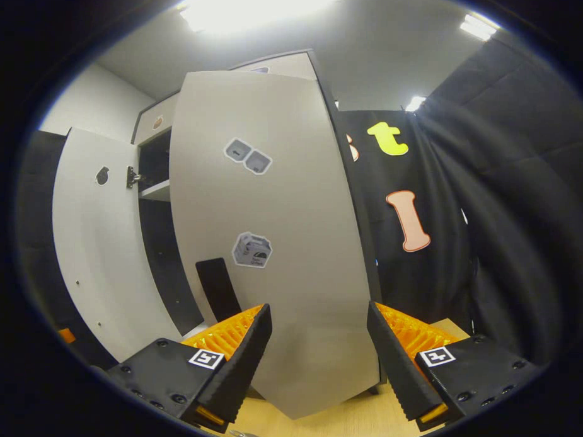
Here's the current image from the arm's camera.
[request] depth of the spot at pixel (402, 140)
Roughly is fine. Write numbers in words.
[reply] Eight hundred eighty-two millimetres
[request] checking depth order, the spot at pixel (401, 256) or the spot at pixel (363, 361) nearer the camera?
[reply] The spot at pixel (363, 361)
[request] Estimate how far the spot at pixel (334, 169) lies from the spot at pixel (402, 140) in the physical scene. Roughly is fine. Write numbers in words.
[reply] Eight hundred seventy-eight millimetres
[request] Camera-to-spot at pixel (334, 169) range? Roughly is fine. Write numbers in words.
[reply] Two hundred ninety-one millimetres
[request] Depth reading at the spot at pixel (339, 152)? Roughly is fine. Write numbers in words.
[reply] Two hundred ninety-three millimetres
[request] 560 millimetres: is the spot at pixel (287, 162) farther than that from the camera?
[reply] No
